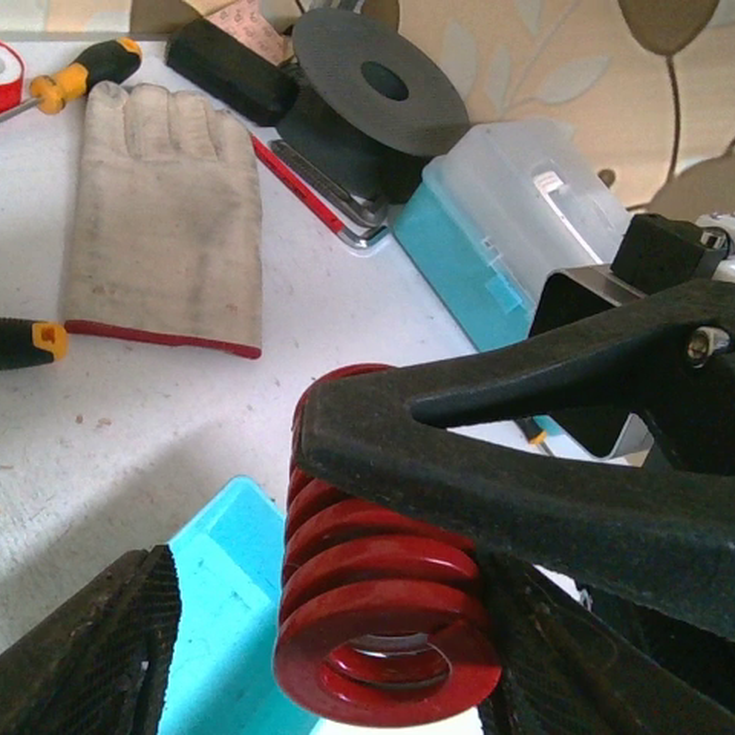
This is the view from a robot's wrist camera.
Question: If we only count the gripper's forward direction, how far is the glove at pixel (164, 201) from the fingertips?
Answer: about 0.377 m

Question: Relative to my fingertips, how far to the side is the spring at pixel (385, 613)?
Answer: right by 0.008 m

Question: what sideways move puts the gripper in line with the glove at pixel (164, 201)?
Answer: left by 0.122 m

